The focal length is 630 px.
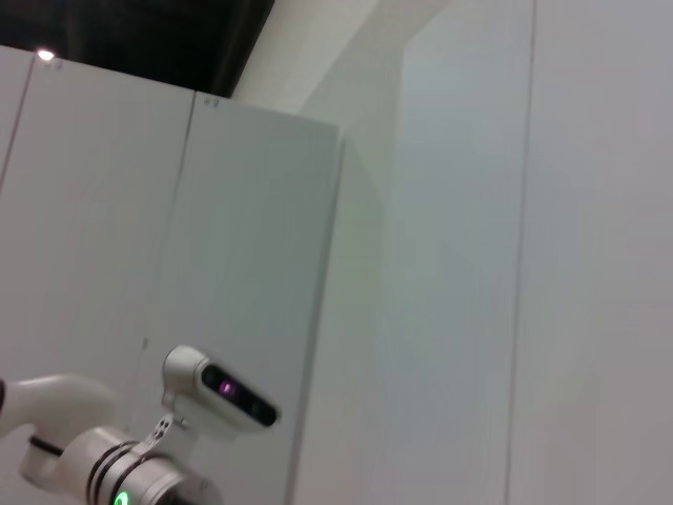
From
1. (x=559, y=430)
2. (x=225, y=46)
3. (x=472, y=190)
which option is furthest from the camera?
(x=225, y=46)

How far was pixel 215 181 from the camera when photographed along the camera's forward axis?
1323mm

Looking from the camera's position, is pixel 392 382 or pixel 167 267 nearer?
pixel 392 382

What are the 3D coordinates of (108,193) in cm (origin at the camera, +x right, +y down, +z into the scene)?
(-46.1, -12.2, 125.9)

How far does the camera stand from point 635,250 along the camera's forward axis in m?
0.535

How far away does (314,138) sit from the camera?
1.402 m

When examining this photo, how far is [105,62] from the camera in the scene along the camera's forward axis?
3569mm

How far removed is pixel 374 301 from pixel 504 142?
0.387m

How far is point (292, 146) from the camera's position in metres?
1.385

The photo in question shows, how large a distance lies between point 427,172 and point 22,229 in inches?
30.48

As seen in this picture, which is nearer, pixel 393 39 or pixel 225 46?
pixel 393 39

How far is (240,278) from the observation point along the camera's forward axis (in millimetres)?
1291

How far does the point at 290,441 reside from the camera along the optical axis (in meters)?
1.250

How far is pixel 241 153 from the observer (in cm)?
135.3

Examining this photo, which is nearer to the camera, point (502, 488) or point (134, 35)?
point (502, 488)

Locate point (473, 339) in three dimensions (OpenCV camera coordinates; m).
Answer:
(0.151, 0.097, 0.739)

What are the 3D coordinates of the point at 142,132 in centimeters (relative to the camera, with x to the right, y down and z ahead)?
(-41.1, -25.2, 130.9)

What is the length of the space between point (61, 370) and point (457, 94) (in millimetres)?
846

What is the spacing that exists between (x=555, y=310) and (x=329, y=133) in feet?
2.930

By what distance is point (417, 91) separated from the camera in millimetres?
1001

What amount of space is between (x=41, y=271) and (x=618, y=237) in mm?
1022

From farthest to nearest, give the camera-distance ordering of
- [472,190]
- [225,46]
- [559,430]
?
[225,46], [472,190], [559,430]

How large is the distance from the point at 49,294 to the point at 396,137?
2.289 feet
